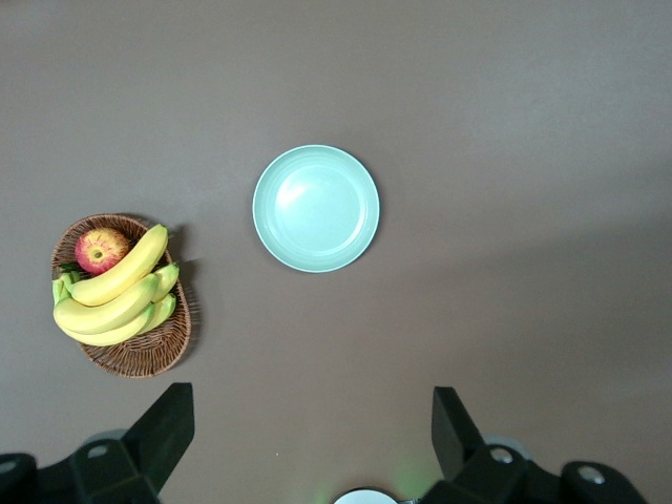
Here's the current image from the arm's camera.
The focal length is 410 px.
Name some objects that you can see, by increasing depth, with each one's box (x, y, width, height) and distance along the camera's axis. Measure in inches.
yellow banana: [69, 225, 99, 82]; 23.6 in
yellow banana: [54, 273, 105, 62]; 23.6 in
red apple: [75, 228, 55, 47]; 24.1 in
yellow banana: [60, 302, 96, 44]; 24.2 in
yellow banana: [152, 262, 28, 40]; 24.7 in
yellow banana: [138, 294, 38, 40]; 25.3 in
turquoise plate: [253, 145, 126, 128]; 25.9 in
brown wicker basket: [51, 214, 141, 164]; 27.5 in

